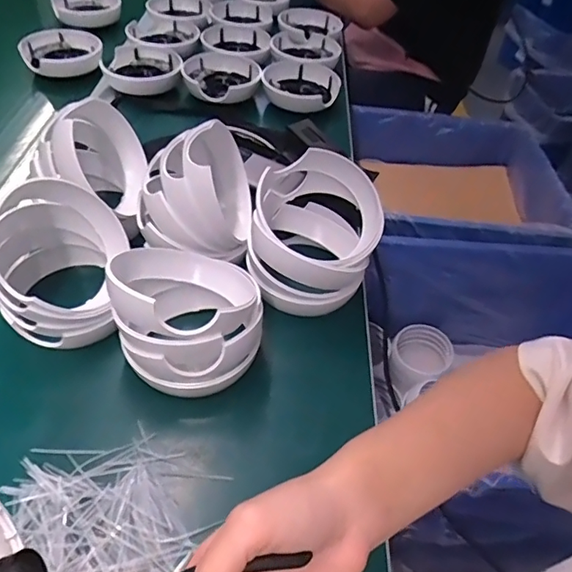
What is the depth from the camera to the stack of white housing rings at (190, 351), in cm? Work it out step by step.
Opposite edges: (111, 312), (263, 312)
Actual size across the line of sight ≈ 12.4 cm
Size in pixels = 263 - 111 = 152 px
Focal length ≈ 490 px
Distance from the camera = focal length × actual size / size in pixels = 490 × 12.4 / 152 = 40.0 cm
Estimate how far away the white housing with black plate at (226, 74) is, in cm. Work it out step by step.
Opposite edges: (181, 70), (258, 84)
Actual size across the line of sight ≈ 11.8 cm
Size in pixels = √((258 - 181)² + (84 - 70)²) = 78 px
Distance from the camera = focal length × actual size / size in pixels = 490 × 11.8 / 78 = 74.1 cm
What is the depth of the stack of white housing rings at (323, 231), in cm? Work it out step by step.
Opposite edges: (315, 148), (315, 316)
Actual size across the line of sight ≈ 16.2 cm
Size in pixels = 316 - 148 = 168 px
Distance from the camera = focal length × actual size / size in pixels = 490 × 16.2 / 168 = 47.2 cm
